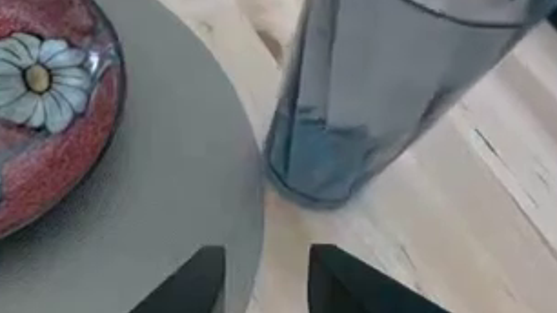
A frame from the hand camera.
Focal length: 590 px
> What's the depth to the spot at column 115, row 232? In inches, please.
11.6 inches.
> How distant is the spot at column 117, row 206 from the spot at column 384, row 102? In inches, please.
5.8 inches.
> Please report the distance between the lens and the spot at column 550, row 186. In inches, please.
15.2 inches.
